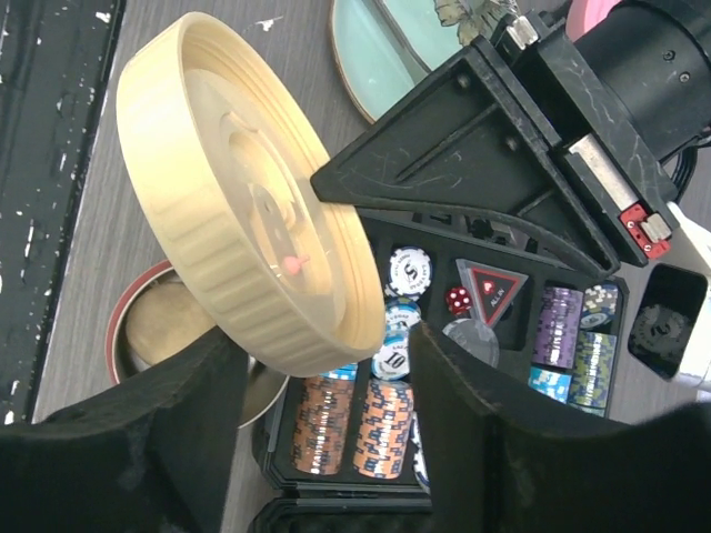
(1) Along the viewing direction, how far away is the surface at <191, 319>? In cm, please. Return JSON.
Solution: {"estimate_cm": 30.7}
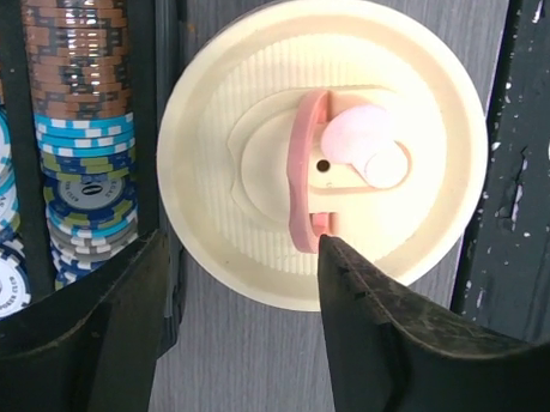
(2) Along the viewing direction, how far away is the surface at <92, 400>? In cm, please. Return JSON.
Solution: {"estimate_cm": 7.8}
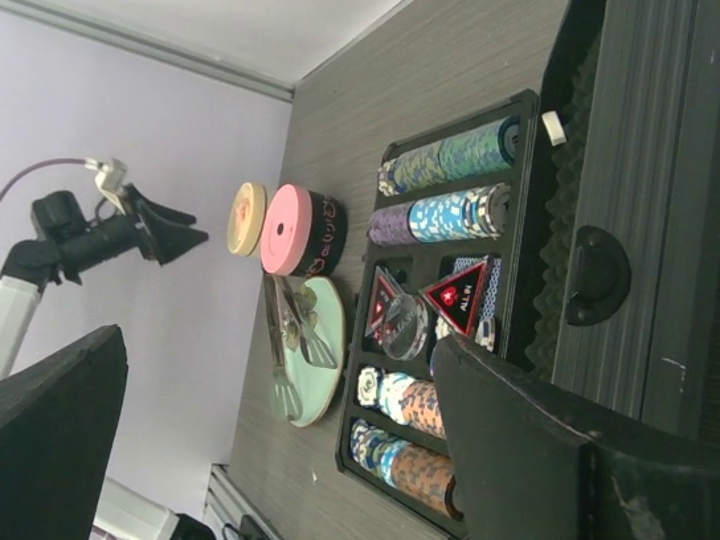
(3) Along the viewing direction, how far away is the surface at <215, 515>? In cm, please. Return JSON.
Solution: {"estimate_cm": 98.9}
